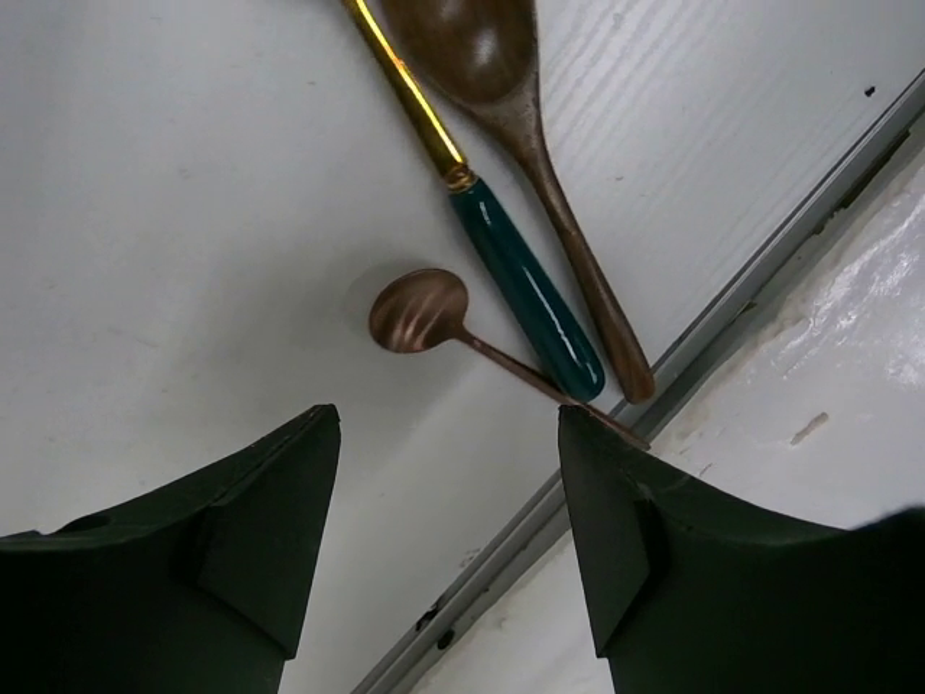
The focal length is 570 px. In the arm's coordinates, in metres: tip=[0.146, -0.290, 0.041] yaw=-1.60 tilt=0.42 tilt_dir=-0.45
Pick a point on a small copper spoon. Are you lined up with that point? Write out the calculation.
Small copper spoon: pixel (416, 311)
Spot straight below the gripper: (430, 363)
Error right in the image ~ -0.005 m
Error up in the image ~ 0.023 m
Image right, in the arm's axes = (cos(yaw), sin(yaw)) = (cos(-1.60), sin(-1.60)) = (-0.029, -1.000)
Image up, in the arm's axes = (-sin(yaw), cos(yaw)) = (1.000, -0.029)
Move = error right * image right + error up * image up = -0.005 * (-0.029, -1.000) + 0.023 * (1.000, -0.029) = (0.023, 0.004) m
Goal = tip + move = (0.146, -0.290) + (0.023, 0.004) = (0.169, -0.286) m
Distance to move = sqrt(0.023**2 + 0.004**2) = 0.023 m
Lined up (within 0.02 m)? 0.023 >= 0.02, so no
